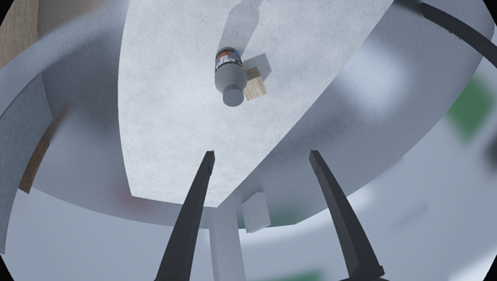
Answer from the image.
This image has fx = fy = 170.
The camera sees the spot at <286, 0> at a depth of 244 millimeters.
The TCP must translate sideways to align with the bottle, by 40 millimeters left.
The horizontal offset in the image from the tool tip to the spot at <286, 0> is 59 millimeters right.
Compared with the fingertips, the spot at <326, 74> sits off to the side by 190 millimeters right.
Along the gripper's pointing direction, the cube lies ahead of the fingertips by 229 millimeters.
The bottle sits 234 millimeters from the camera.
